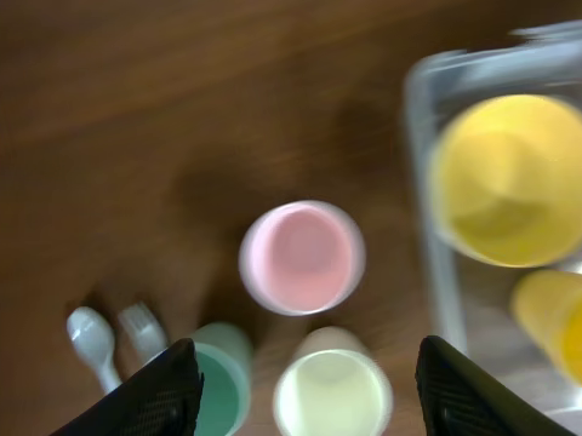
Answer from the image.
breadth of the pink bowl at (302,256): 7.8 centimetres
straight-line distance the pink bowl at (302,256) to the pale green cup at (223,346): 10.1 centimetres
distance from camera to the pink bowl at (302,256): 34.4 centimetres
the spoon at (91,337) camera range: 35.6 centimetres
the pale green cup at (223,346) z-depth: 28.6 centimetres
